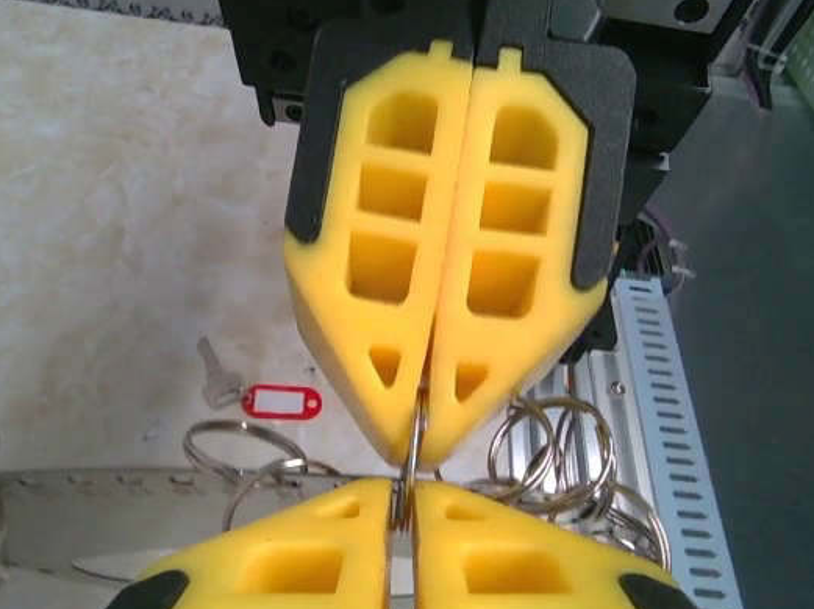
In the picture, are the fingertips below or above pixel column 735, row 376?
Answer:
Below.
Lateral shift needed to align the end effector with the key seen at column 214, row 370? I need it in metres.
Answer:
left by 0.120
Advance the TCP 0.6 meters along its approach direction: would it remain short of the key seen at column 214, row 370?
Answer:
No.
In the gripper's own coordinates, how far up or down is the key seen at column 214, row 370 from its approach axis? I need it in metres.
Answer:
down by 0.148
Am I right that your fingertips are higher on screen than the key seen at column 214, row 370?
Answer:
No.
